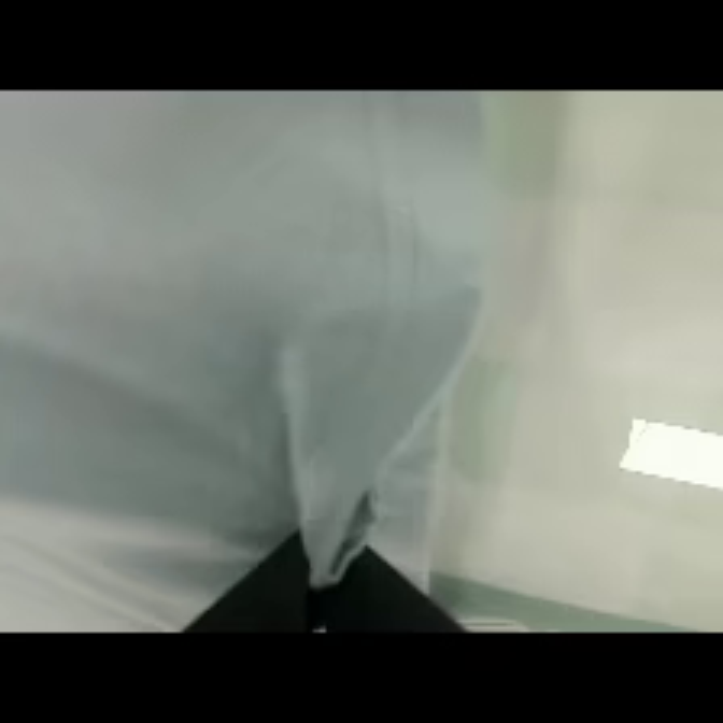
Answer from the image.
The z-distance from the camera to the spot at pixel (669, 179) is 5.6 in.
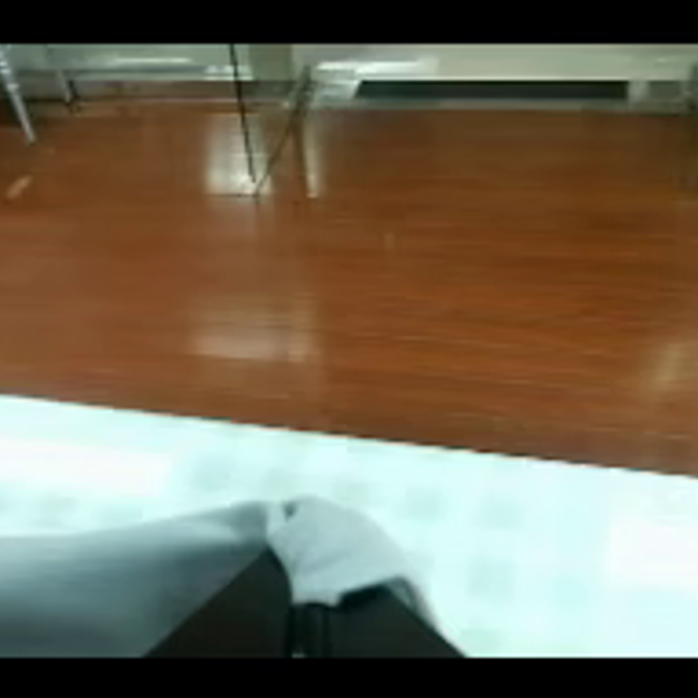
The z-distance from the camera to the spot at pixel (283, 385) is 62.2 in.
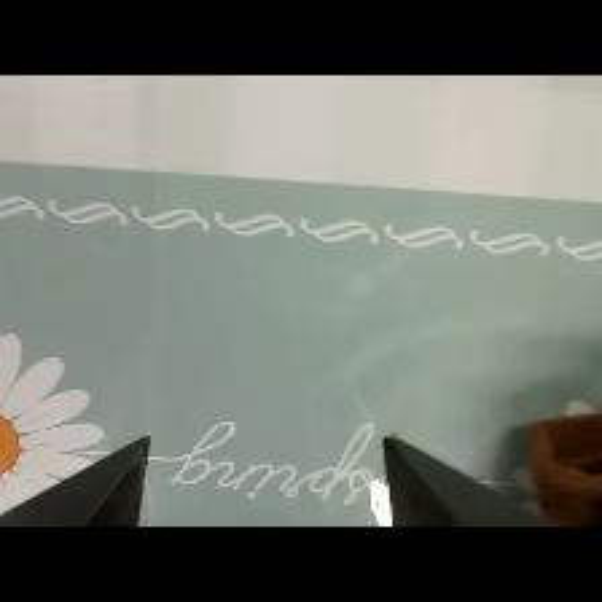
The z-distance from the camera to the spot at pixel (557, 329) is 10.6 in.
